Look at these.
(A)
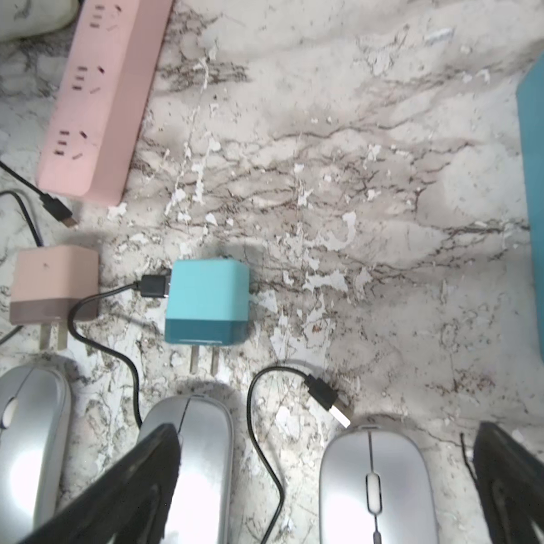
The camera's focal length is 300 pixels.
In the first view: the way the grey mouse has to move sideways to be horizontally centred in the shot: right.
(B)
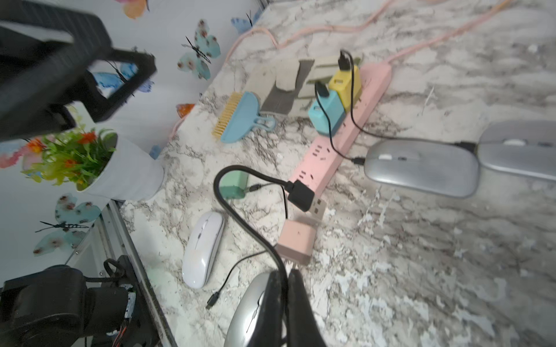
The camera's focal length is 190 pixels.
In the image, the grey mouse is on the right.
